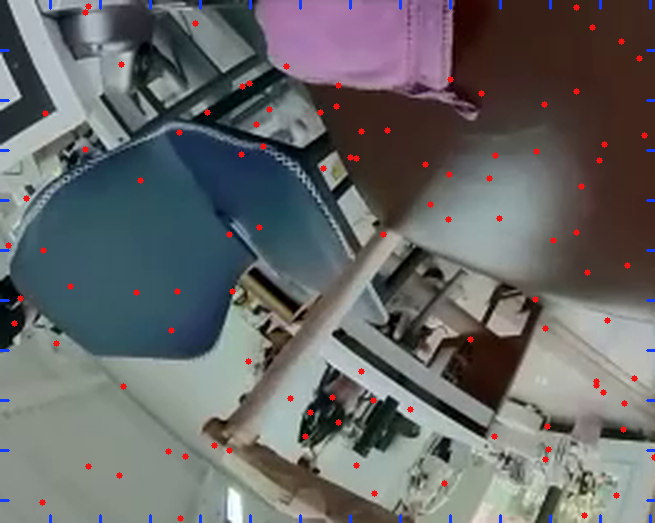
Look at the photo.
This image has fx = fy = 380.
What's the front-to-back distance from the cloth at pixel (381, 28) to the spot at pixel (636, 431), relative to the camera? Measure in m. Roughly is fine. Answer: 2.1 meters
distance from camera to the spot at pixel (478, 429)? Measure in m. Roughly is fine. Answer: 1.0 meters
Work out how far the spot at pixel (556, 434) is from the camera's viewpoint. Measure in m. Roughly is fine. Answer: 3.1 meters
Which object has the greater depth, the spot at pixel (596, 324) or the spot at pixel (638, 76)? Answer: The spot at pixel (596, 324)
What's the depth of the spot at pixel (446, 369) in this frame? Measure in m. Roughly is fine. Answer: 1.4 meters
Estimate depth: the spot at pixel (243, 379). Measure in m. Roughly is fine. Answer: 5.8 meters
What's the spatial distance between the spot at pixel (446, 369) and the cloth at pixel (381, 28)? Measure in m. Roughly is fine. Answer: 1.5 meters
